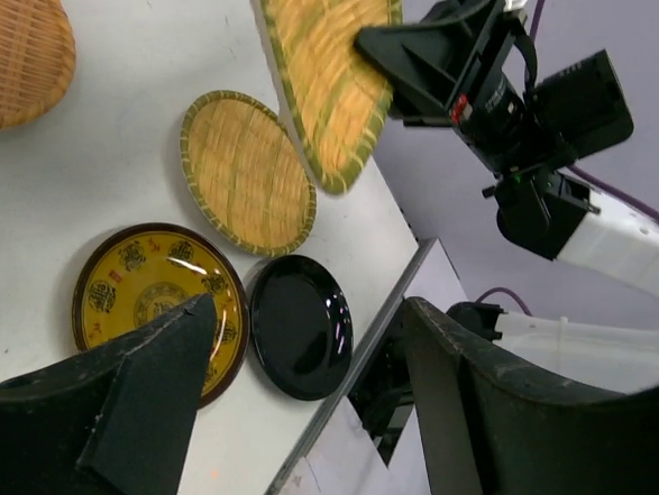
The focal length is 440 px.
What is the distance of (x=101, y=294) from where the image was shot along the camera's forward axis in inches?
12.39

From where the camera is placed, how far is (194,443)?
1.123 feet

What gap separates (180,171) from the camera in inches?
15.95

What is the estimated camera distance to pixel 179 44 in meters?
0.45

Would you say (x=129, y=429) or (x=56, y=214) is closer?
(x=129, y=429)

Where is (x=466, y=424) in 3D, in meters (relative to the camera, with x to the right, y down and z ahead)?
(0.025, 0.033, 0.081)

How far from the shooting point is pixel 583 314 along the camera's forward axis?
75.5 cm

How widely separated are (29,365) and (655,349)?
0.52 m

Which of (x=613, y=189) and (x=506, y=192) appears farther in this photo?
(x=613, y=189)

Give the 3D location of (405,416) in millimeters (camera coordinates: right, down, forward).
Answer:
(100, 223, 575)

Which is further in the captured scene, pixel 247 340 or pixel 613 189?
pixel 613 189

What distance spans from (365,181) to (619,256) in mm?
363

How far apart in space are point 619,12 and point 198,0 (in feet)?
1.64

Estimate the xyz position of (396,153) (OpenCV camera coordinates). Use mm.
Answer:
(113, -158, 744)

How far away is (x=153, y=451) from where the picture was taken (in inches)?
3.78

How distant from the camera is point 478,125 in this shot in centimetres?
34.6

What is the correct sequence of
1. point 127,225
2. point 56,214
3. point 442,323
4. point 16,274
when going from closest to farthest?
point 442,323 < point 16,274 < point 56,214 < point 127,225

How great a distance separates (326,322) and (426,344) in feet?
1.26

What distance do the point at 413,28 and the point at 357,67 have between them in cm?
5.1

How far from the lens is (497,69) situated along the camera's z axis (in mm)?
321

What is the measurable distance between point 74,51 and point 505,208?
368 millimetres

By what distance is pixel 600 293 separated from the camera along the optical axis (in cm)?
72.3

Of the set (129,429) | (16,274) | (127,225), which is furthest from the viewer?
(127,225)
